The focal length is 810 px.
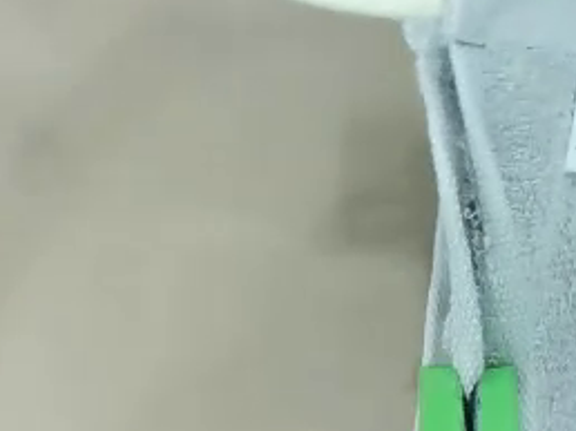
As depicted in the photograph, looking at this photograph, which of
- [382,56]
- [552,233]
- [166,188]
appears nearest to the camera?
[552,233]

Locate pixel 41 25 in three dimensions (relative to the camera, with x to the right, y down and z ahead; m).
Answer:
(-0.073, -0.054, 0.225)

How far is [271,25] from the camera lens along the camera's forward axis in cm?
20.7

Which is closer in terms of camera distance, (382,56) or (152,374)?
(382,56)

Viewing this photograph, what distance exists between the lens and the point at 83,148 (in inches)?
8.89

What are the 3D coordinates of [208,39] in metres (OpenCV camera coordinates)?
(-0.022, -0.046, 0.212)

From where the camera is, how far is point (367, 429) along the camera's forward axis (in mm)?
217

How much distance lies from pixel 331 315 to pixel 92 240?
0.072 metres

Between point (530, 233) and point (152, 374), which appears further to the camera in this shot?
point (152, 374)

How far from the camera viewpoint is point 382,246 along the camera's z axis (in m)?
0.208

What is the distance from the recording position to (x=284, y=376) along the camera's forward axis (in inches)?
8.68

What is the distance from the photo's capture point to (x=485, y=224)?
0.160 meters

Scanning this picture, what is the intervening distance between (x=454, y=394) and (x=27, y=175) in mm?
151

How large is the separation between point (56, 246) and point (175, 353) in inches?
1.84

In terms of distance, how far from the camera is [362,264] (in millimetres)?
210

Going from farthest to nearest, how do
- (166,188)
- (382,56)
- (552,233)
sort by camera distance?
(166,188), (382,56), (552,233)

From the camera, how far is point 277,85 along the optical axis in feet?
0.686

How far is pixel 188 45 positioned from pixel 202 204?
42 mm

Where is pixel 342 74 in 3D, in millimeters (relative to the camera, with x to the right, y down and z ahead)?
(13, -36, 204)

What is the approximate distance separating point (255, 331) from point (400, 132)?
0.067 m

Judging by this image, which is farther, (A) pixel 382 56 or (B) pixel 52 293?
(B) pixel 52 293

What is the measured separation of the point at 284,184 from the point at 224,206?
1.8 centimetres

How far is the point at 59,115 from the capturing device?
227 millimetres
